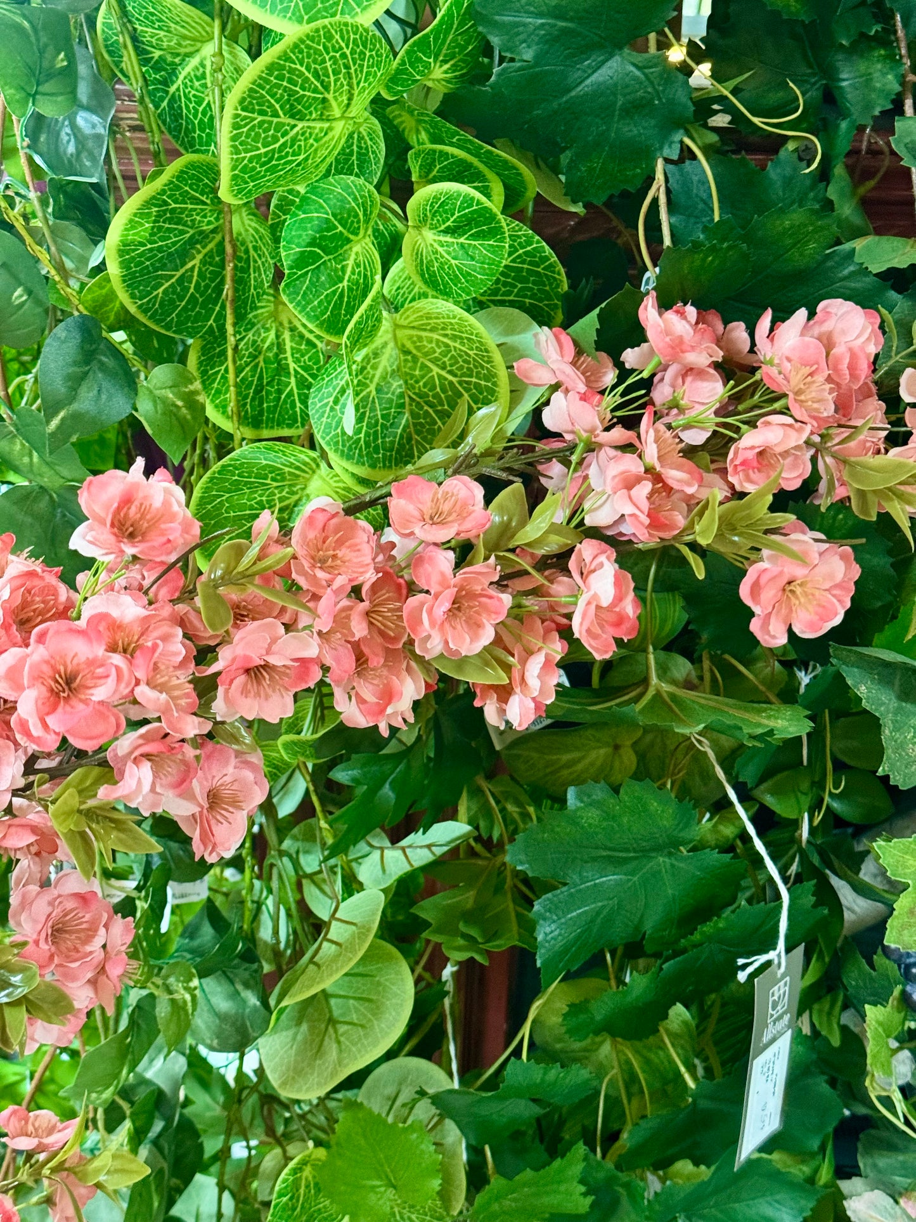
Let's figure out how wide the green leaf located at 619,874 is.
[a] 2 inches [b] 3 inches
b
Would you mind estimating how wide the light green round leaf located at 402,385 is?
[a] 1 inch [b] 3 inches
b
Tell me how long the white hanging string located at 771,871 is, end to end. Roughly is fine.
4 inches
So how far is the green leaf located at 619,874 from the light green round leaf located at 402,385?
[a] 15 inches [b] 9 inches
b
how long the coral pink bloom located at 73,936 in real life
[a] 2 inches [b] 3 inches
a
